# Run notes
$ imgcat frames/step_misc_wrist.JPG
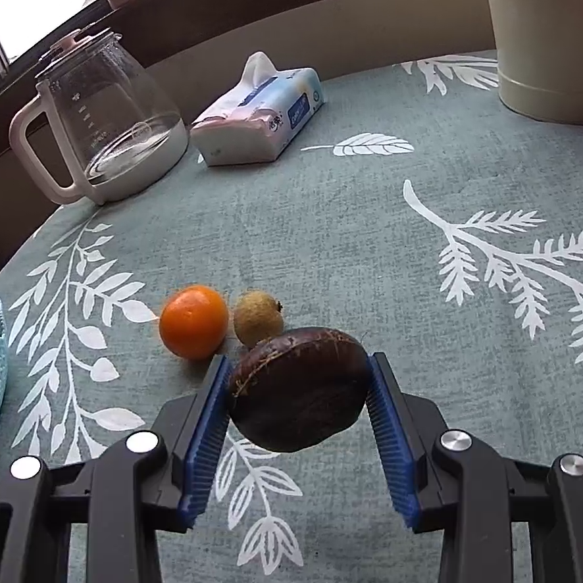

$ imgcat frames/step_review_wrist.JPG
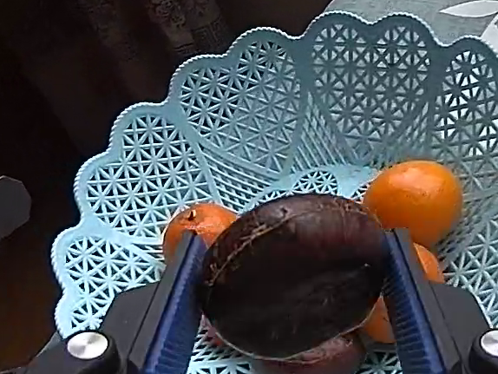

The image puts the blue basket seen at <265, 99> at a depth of 292 millimeters.
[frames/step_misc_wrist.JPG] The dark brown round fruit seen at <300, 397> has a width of 39 millimeters.
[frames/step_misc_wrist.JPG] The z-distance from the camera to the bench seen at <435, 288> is 201 millimeters.
